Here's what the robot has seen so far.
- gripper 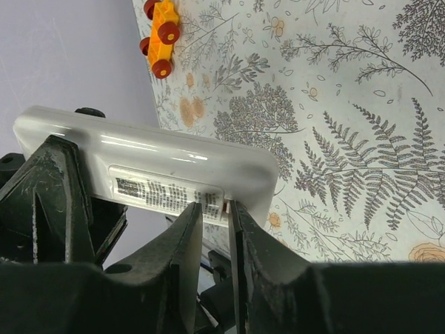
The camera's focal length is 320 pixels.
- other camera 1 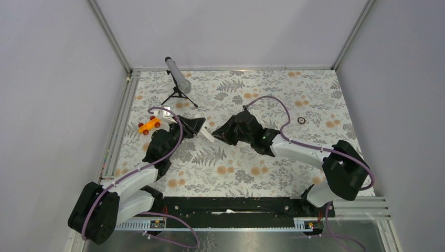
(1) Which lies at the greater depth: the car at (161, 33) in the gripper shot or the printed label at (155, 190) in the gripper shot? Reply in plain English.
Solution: The car is the farther one.
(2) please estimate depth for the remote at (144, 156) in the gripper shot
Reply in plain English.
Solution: The remote at (144, 156) in the gripper shot sits about 14.5 centimeters away.
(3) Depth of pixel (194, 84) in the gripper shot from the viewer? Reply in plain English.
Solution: Somewhere near 43.5 centimeters.
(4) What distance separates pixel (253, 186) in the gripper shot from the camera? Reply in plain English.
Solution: Maybe 14.3 centimeters.
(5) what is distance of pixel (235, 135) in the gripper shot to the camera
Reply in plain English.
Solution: That's 38.7 centimeters.
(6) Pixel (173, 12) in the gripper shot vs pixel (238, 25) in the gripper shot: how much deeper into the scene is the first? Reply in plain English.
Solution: Depth difference is 8.7 centimeters.
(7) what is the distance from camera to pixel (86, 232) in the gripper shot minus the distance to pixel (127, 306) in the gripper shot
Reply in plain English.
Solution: It's 12.3 centimeters deeper.
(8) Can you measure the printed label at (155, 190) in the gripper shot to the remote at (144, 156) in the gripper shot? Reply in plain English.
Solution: 1.9 centimeters
